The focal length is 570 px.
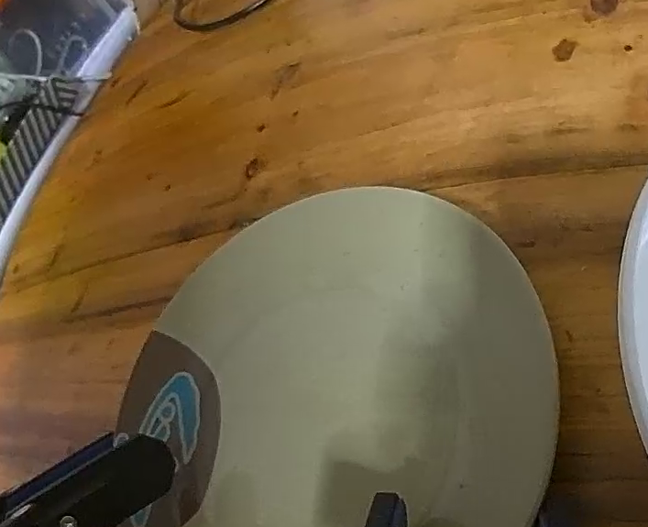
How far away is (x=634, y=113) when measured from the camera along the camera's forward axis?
0.160m

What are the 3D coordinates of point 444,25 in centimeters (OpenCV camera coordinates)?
(4.9, -11.1, 24.0)

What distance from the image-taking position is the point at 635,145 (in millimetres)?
153

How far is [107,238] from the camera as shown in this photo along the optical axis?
1.015 feet

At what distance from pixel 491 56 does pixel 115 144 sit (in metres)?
0.274

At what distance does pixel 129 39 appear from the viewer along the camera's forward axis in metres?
0.613

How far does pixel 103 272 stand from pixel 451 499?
0.236m

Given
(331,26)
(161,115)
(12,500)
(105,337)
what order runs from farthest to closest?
(161,115) > (331,26) > (105,337) > (12,500)

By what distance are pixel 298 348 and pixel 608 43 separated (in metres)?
0.157

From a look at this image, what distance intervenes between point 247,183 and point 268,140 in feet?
0.081

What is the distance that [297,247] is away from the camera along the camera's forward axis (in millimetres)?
187

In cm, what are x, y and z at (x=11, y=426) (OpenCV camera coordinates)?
(-19.0, 8.3, 28.7)

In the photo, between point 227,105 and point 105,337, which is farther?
point 227,105

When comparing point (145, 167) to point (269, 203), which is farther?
point (145, 167)

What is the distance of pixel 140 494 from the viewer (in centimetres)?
14.7

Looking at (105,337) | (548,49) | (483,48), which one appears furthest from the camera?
(105,337)

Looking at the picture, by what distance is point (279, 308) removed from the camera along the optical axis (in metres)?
0.185

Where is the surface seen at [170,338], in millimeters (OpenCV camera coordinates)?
(-56, 25, 200)

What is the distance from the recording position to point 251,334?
18.7 centimetres

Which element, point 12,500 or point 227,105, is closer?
point 12,500

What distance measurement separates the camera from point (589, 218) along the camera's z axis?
149mm

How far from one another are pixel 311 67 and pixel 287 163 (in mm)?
68

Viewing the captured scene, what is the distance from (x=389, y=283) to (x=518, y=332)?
0.150 feet
